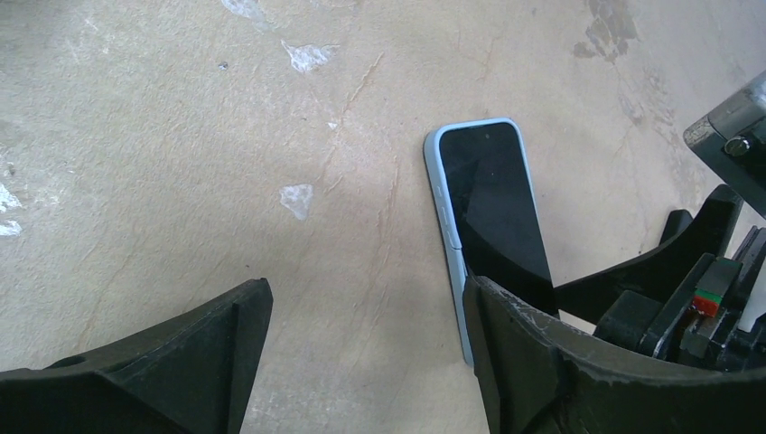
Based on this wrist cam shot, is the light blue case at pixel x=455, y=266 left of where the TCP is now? No.
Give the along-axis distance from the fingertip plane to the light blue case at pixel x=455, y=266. Approx. 4.9 centimeters.
